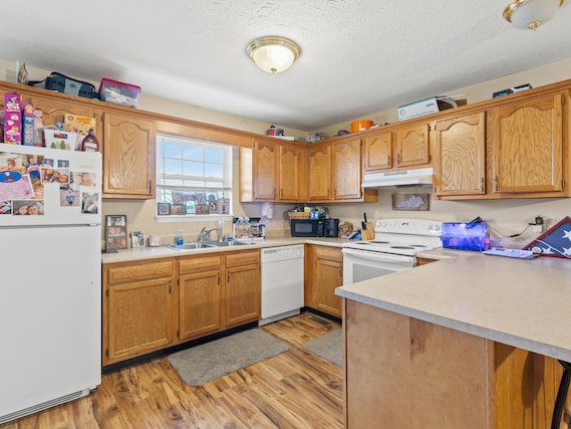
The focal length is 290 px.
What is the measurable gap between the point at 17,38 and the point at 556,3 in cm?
326

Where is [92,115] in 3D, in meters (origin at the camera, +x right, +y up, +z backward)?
(-1.57, 0.81, -2.39)

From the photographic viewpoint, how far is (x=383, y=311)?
3.70ft

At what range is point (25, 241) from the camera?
1800mm

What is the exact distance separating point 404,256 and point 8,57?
3.54 meters

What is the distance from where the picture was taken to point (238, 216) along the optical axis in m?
3.67

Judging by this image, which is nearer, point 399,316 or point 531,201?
point 399,316

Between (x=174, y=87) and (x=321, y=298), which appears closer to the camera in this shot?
(x=174, y=87)

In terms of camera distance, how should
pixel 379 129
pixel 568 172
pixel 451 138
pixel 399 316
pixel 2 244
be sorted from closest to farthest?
pixel 399 316
pixel 2 244
pixel 568 172
pixel 451 138
pixel 379 129

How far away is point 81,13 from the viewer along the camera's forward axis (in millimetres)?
1747

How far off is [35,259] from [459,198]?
3.26m

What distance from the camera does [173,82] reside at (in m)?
2.69

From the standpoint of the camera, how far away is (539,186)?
217 cm

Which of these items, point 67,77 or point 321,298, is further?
point 321,298

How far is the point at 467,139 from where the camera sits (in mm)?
2554

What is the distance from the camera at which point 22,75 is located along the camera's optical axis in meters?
2.15

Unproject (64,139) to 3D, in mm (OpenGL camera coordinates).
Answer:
(-1557, 531, -2071)

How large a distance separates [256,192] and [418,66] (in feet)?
6.73

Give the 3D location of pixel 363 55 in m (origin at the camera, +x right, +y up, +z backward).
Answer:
(0.60, 1.21, -2.23)

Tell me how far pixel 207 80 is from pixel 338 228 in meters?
2.33

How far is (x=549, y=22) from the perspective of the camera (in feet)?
6.08

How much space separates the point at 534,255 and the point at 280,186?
2.55 m

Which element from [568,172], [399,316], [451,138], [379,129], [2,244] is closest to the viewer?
[399,316]
